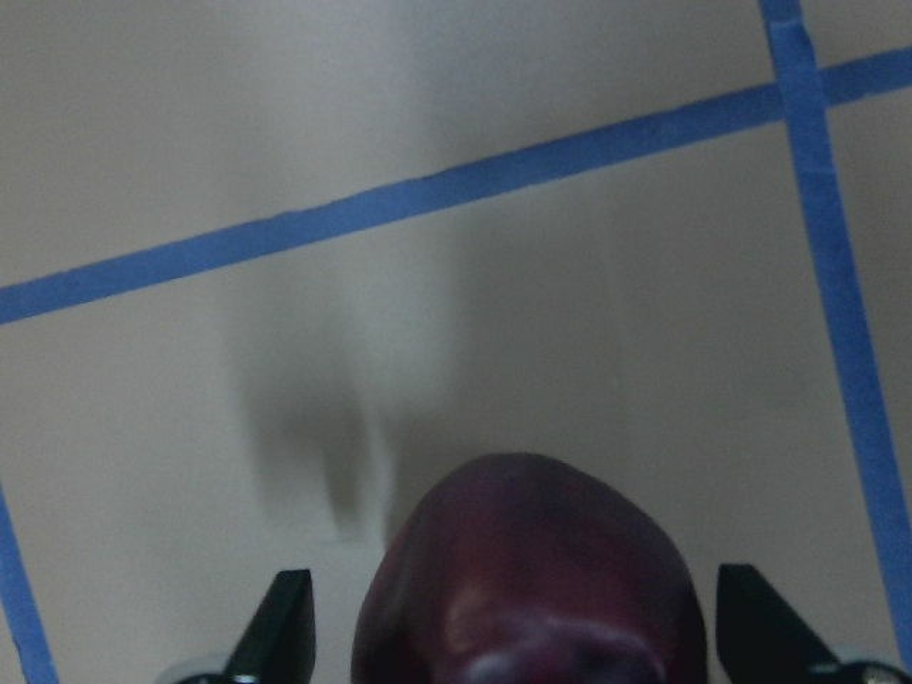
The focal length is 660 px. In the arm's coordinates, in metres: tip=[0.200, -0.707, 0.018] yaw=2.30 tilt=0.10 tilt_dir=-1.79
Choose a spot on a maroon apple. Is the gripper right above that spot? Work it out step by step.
Maroon apple: pixel (527, 555)
Spot straight below the gripper: (511, 581)
Gap right in the picture ~ 0.004 m
Gap up in the picture ~ 0.013 m
Picture right, in the arm's axes = (cos(yaw), sin(yaw)) = (cos(2.30), sin(2.30)) = (-0.666, 0.746)
Picture up, in the arm's axes = (-sin(yaw), cos(yaw)) = (-0.746, -0.666)
Move = gap right * picture right + gap up * picture up = 0.004 * (-0.666, 0.746) + 0.013 * (-0.746, -0.666) = (-0.012, -0.006) m
Goal = tip + move = (0.200, -0.707) + (-0.012, -0.006) = (0.188, -0.713) m
Length of the move = sqrt((-0.012)**2 + (-0.006)**2) = 0.013 m
Lined up (within 0.02 m)? 0.013 < 0.02, so yes
